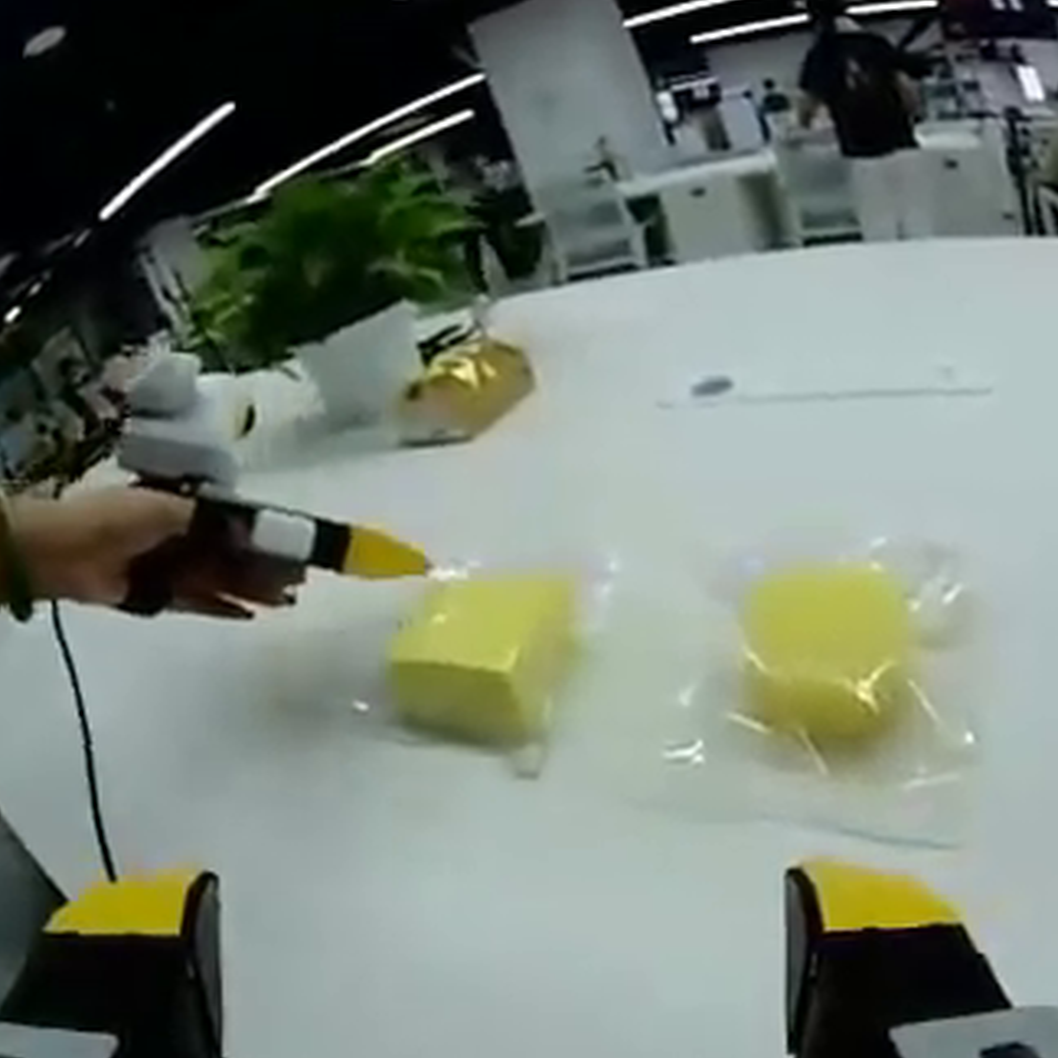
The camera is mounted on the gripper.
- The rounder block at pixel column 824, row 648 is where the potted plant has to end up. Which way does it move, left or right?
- Right.
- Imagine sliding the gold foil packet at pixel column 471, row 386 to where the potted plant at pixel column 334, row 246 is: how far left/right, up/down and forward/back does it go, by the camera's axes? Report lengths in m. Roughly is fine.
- 0.16 meters to the left, 0.20 meters up and 0.05 meters forward.
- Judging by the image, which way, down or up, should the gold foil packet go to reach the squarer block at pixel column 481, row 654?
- Down.
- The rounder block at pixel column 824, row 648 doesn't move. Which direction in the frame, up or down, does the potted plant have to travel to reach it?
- Down.
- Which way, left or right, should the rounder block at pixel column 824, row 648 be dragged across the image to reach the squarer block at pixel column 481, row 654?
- Left.
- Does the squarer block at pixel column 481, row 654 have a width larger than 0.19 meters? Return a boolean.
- False
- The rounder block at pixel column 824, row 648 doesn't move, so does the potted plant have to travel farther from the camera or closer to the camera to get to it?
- Closer.
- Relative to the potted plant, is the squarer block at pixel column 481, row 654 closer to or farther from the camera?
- Closer.
